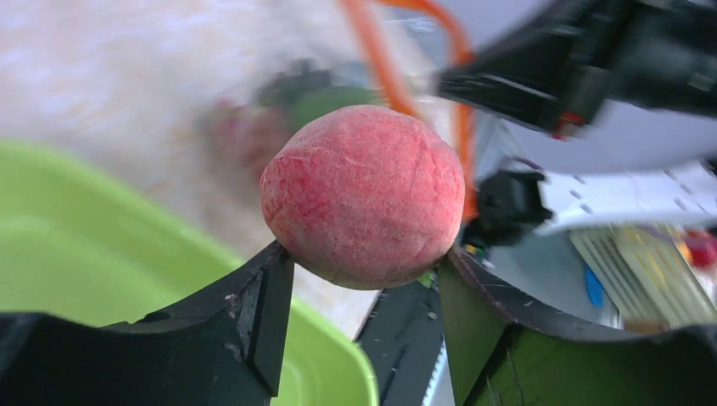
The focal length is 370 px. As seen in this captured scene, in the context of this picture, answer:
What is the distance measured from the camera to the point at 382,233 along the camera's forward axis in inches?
4.28

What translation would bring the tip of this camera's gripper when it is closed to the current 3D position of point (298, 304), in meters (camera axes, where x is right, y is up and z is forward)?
(-0.052, -0.062, 0.142)

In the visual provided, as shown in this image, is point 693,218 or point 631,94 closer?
point 631,94

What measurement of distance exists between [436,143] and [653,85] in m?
0.176

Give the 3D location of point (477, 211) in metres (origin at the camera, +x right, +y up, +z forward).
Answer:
(0.138, -0.011, 0.447)

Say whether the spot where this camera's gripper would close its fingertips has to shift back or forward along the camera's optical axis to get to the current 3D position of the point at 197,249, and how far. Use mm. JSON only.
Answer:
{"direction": "forward", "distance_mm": 110}

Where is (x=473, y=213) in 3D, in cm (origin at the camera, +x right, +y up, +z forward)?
(13.6, -1.3, 45.4)

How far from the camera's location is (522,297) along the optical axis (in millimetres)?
88

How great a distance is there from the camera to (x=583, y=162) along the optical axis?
0.717 metres

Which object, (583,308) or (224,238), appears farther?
(583,308)

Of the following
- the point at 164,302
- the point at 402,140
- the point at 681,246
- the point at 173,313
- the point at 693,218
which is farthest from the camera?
the point at 681,246

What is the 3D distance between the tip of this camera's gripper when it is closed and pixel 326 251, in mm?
40

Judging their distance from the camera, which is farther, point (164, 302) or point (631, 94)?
point (164, 302)

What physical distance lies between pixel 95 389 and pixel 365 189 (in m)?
0.078

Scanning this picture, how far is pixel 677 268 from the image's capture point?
64.1 cm

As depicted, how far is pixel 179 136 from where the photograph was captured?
0.347 meters

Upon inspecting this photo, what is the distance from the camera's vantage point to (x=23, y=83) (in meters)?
0.285

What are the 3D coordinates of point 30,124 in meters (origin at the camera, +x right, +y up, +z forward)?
(-0.260, 0.061, 0.281)

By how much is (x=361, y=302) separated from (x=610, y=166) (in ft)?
1.905

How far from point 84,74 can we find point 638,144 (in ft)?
2.646

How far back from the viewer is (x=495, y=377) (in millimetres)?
76

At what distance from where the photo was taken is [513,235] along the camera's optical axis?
427 millimetres

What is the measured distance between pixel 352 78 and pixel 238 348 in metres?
0.476

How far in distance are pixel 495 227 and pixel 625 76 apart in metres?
0.243

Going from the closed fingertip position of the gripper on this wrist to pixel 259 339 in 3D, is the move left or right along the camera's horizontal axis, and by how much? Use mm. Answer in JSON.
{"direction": "left", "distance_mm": 27}

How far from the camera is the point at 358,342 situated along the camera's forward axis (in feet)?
1.326

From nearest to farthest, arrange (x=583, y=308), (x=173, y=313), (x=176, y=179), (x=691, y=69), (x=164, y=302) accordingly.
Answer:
(x=173, y=313), (x=691, y=69), (x=164, y=302), (x=176, y=179), (x=583, y=308)
